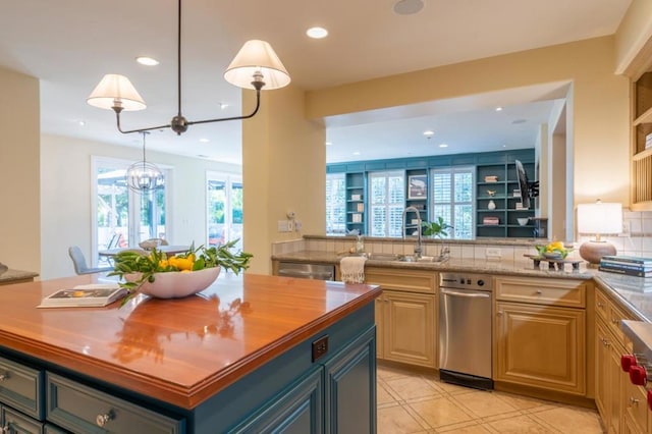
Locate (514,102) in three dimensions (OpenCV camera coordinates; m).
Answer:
(1.76, -1.07, 3.45)

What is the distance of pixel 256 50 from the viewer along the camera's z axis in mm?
1649

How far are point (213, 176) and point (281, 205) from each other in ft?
19.4

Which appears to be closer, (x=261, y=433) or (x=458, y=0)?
(x=261, y=433)

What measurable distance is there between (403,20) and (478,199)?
6.45m

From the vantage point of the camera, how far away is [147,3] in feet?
7.64

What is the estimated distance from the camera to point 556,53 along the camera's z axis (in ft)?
9.69

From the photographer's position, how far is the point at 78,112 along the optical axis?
4.74 meters

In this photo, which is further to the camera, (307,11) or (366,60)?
(366,60)

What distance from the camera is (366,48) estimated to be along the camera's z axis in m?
3.00

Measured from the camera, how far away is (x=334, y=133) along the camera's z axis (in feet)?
20.2

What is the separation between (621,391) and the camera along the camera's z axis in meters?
1.72

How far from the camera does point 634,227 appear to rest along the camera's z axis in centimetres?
268

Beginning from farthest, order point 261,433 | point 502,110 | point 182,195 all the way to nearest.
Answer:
point 182,195 → point 502,110 → point 261,433

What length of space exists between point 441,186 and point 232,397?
8.31 m

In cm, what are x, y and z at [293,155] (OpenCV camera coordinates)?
(-34, -65, 388)

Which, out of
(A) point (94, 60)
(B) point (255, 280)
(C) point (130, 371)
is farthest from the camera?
(A) point (94, 60)

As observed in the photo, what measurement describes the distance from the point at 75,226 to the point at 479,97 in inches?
256

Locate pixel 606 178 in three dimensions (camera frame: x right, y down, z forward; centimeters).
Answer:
(211, -29, 278)

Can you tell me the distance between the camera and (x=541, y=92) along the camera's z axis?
3164 mm

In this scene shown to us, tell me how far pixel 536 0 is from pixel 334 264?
2.38m

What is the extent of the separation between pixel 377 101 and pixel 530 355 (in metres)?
2.56
